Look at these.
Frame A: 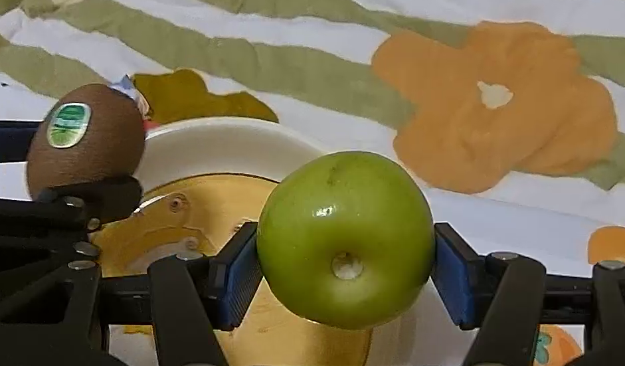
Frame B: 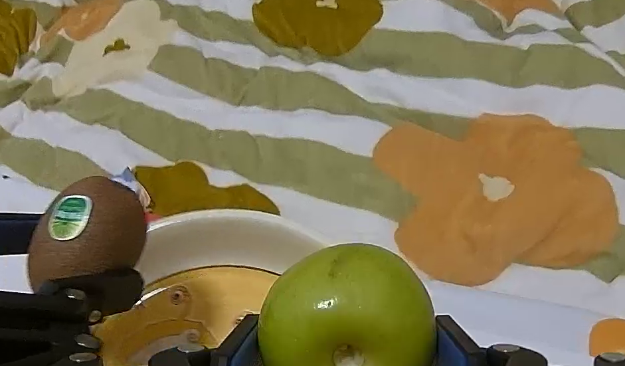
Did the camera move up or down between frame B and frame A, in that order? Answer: down
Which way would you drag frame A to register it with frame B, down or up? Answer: down
